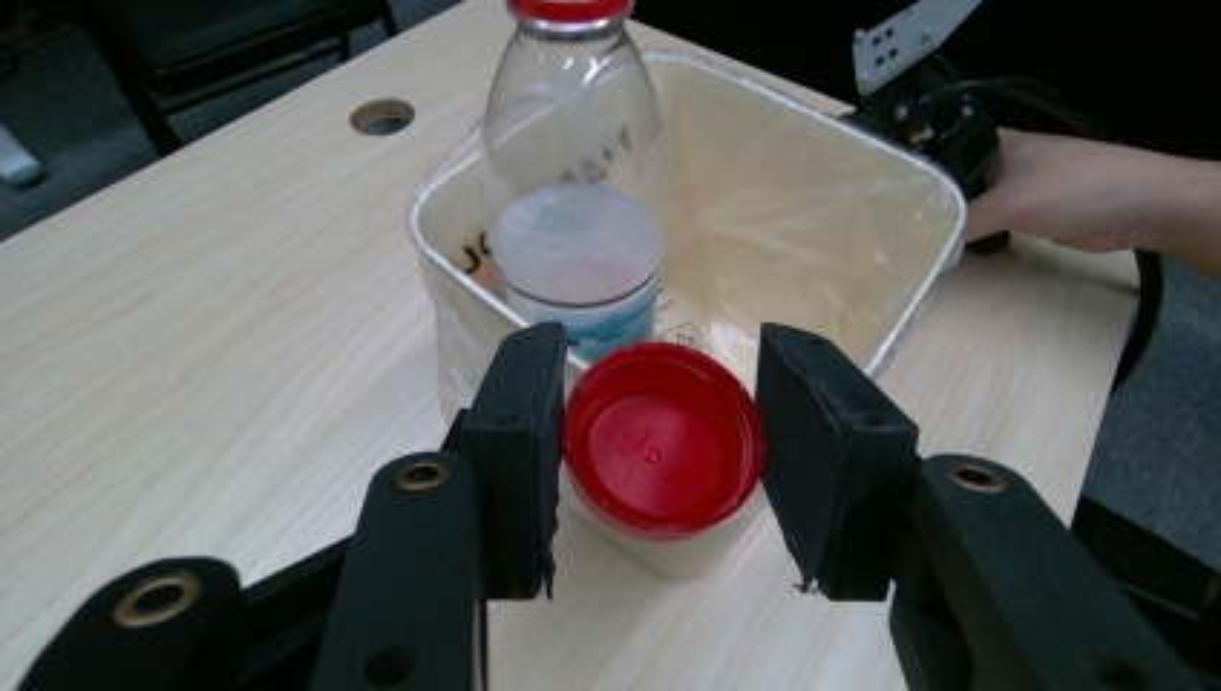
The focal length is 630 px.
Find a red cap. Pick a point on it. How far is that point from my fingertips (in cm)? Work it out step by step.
Where the fingertips would meet: at (663, 387), depth ≈ 11.4 cm
Red cap: at (663, 441), depth ≈ 9.0 cm
Ahead = object depth - fingertip depth = 9.0 - 11.4 = -2.4 cm
Right of the fingertips ≈ -0.2 cm
Down from the fingertips ≈ 0.6 cm
Total distance = √(ahead² + right² + down²) = √((-2.4)² + (-0.2)² + 0.6²) = 2.5 cm
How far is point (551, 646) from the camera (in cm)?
26.7
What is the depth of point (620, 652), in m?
0.27
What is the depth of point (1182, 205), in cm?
31.3
